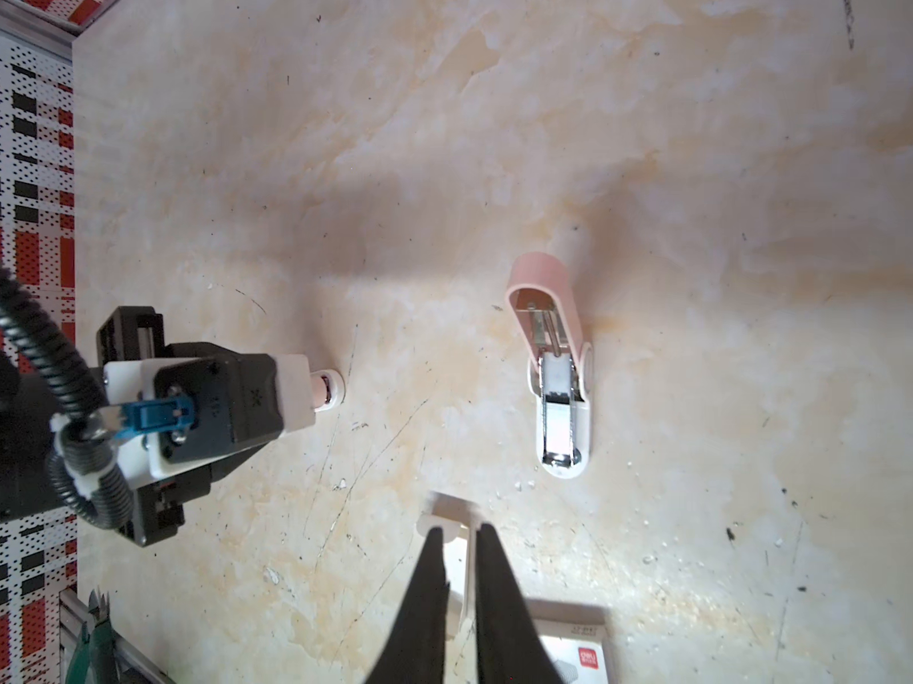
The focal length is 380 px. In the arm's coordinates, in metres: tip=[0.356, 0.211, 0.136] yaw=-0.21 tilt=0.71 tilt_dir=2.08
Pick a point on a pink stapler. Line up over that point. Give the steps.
Pink stapler: at (537, 293)
Going straight down, the gripper lands at: (561, 452)
Offset right in the picture ≈ 0.006 m, ignoring height (the point only appears left of the landing spot because of the viewpoint)
Offset up in the picture ≈ 0.068 m
Picture right, in the arm's axes = (cos(yaw), sin(yaw)) = (cos(-0.21), sin(-0.21)) = (0.978, -0.208)
Picture up, in the arm's axes = (-sin(yaw), cos(yaw)) = (0.208, 0.978)
Move = offset right × picture right + offset up × picture up = 0.006 × (0.978, -0.208) + 0.068 × (0.208, 0.978) = (0.020, 0.065) m
Target = tip + move = (0.356, 0.211) + (0.020, 0.065) = (0.376, 0.276) m
Length of the move = √(0.020² + 0.065²) = 0.068 m
Lined up before moving (within 0.02 m)? 0.068 ≥ 0.02, so no
